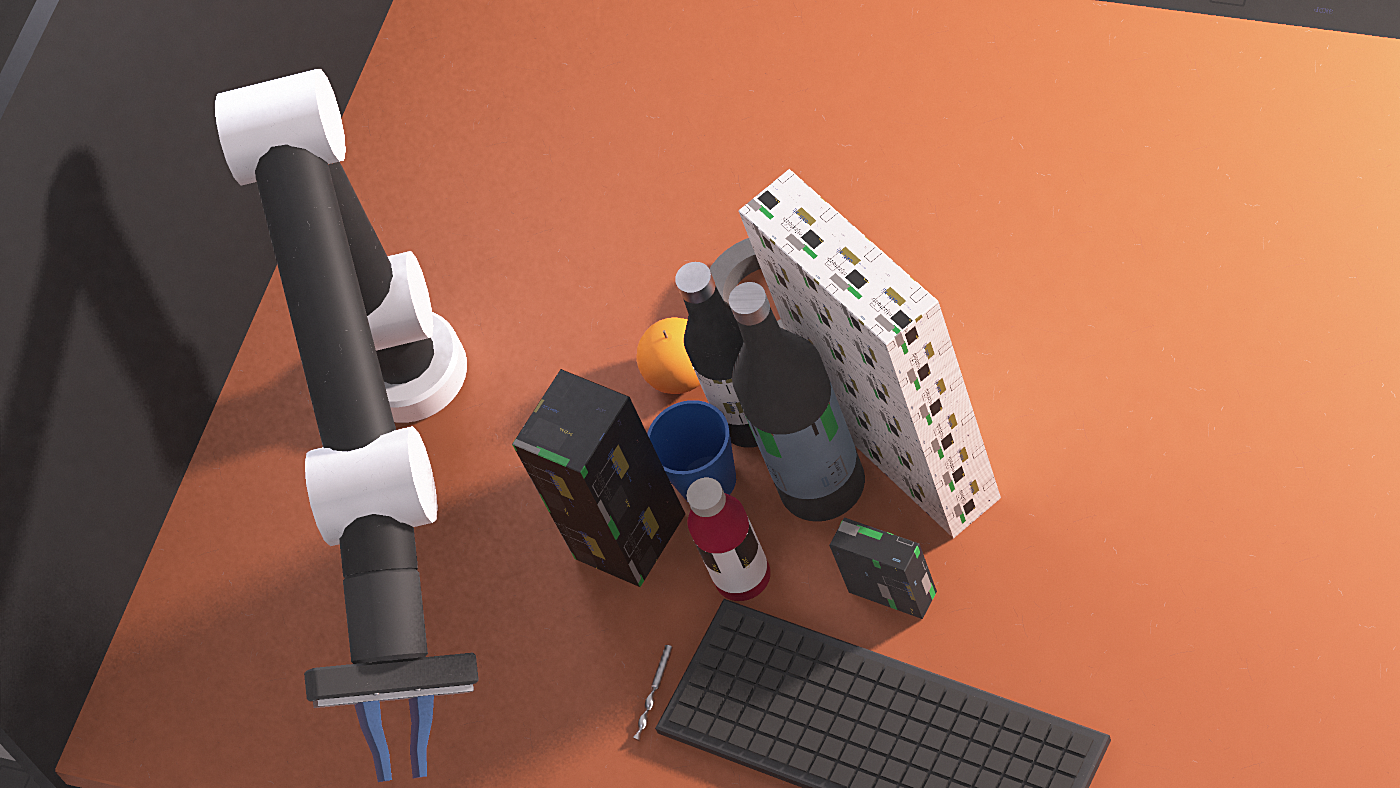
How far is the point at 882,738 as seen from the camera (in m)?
2.86

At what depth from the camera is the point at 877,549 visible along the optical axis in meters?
2.87

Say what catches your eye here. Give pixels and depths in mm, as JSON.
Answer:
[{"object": "box", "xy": [875, 350], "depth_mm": 2733}]

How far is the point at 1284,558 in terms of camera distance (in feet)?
9.44

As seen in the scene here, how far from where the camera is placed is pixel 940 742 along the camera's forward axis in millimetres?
2843

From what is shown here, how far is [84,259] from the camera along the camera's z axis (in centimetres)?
294.8

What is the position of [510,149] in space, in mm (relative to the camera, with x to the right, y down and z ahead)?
(-178, -230, 3278)

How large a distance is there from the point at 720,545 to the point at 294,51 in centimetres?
68.5

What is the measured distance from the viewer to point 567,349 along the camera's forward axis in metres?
3.15

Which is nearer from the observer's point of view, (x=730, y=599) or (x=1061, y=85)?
(x=730, y=599)

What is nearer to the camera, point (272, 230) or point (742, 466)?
point (272, 230)

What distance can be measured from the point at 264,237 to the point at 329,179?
398 millimetres

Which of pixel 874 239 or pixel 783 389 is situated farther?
pixel 874 239

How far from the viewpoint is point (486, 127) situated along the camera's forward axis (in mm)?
3298

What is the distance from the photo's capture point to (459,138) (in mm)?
3299

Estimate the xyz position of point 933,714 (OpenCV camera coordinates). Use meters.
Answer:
(0.191, 0.263, 2.860)

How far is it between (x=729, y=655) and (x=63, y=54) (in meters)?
0.74

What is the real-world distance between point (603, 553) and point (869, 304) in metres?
0.40
